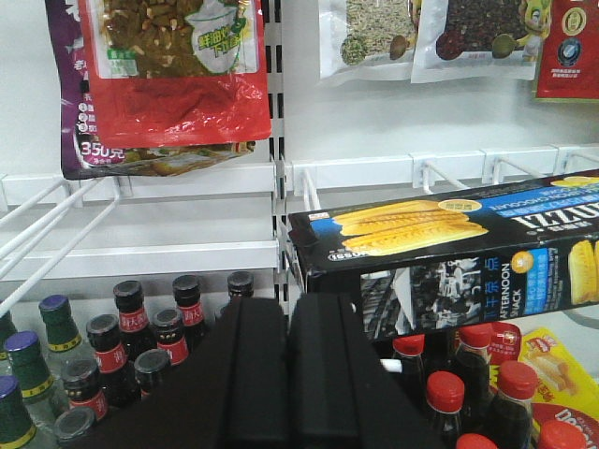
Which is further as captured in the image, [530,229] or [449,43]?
[449,43]

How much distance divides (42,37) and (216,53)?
20.8cm

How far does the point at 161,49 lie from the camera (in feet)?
1.240

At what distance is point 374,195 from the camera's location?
561 millimetres

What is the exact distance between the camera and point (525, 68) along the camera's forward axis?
467 millimetres

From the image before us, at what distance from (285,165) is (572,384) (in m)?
0.443

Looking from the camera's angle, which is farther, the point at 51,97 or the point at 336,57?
the point at 51,97

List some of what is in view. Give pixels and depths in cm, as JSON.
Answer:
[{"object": "black box", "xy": [449, 239], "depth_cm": 20.5}, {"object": "red-capped bottles", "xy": [459, 387], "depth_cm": 39.9}]

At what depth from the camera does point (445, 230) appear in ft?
0.710

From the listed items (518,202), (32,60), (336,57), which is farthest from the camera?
(32,60)

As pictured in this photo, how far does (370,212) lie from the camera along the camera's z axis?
0.246m

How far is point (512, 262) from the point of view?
0.195 meters

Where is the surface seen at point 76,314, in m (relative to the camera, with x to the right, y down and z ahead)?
(-0.269, 0.137, 0.604)

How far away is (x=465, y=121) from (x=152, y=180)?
36.0cm

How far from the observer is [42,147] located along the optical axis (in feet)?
1.669

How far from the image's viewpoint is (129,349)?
1.852 feet

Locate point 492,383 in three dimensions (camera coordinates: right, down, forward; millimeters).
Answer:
(219, 184, 491)

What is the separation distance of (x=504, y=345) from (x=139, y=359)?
39.8 cm
